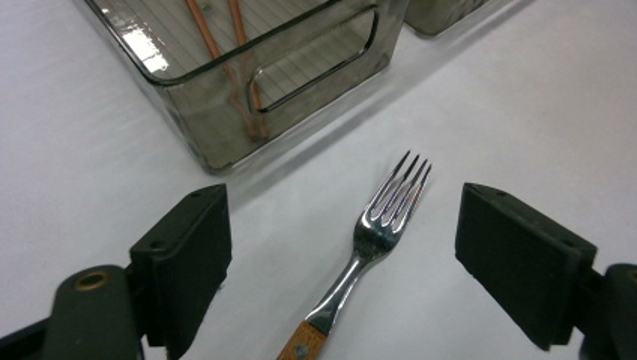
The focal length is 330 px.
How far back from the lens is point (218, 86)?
13.4 cm
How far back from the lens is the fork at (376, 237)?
17.2 cm
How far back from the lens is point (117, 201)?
17.7 cm
